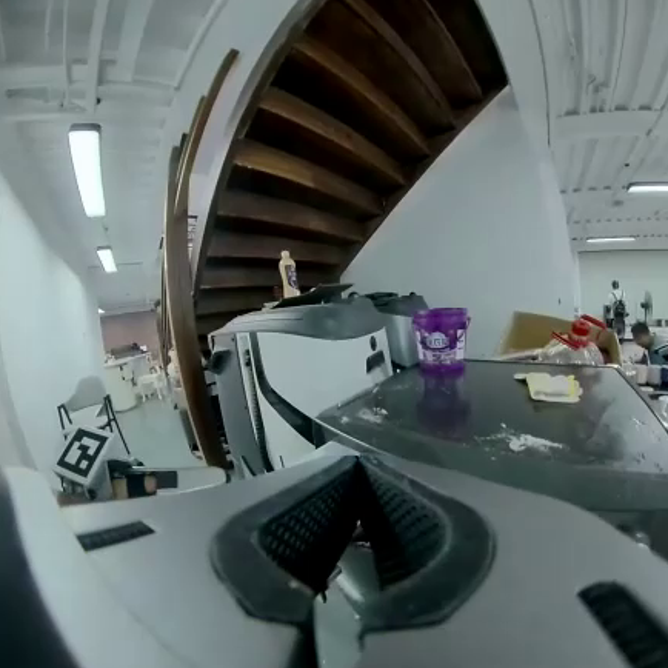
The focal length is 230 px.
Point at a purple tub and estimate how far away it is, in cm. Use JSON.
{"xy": [439, 330], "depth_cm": 61.0}
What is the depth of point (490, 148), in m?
1.157
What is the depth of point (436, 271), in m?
1.578
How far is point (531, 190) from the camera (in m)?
1.109
